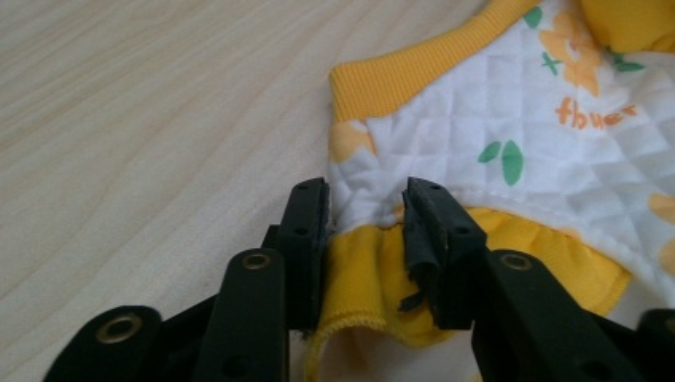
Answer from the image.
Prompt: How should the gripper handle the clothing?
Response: Grip gently, avoid snagging the fabric

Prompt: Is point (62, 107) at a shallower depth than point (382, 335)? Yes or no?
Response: No.

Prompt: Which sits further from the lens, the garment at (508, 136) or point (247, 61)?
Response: Point (247, 61).

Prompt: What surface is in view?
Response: A light wood-grain surface

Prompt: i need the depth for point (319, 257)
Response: ~3.1 in.

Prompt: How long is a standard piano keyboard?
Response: A standard 88-key piano keyboard is about 1.2 metres long.

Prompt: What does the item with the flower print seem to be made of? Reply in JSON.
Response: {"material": "fabric"}

